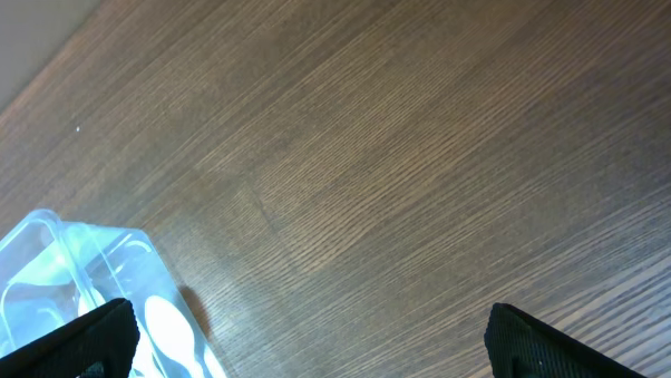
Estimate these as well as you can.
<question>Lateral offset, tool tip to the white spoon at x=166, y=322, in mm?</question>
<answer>125 mm left</answer>
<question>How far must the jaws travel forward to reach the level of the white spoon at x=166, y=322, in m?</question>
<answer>0.160 m</answer>
